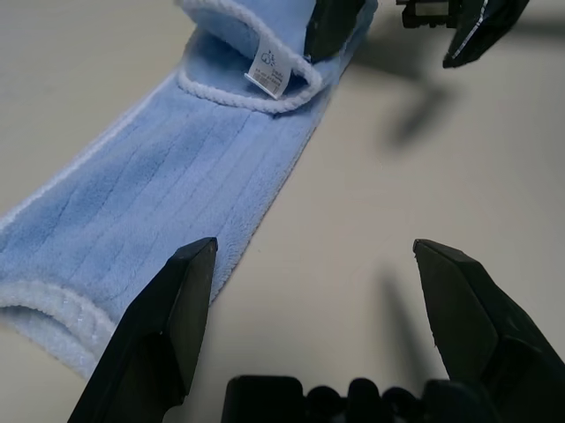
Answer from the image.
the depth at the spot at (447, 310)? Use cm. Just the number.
9.3
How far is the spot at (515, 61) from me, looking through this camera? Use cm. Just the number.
23.5
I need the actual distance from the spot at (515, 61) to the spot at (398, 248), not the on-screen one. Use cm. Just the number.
18.4
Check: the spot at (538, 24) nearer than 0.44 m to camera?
Yes.
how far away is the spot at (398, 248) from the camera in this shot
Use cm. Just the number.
14.9
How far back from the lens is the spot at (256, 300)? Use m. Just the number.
0.135
